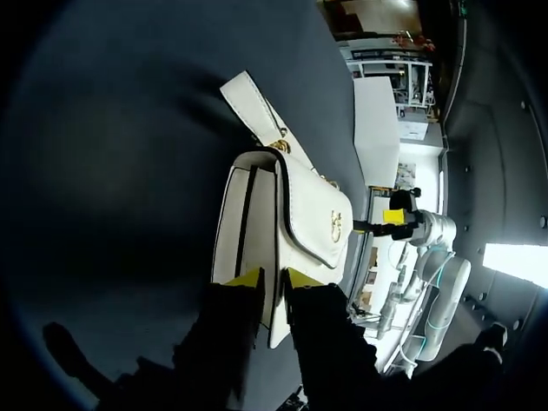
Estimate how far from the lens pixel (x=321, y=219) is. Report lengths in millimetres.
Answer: Around 147 millimetres.
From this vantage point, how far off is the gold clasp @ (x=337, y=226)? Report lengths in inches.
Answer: Depth: 6.9 inches.
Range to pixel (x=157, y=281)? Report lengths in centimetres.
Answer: Pixel (x=157, y=281) sits about 9.4 centimetres away.
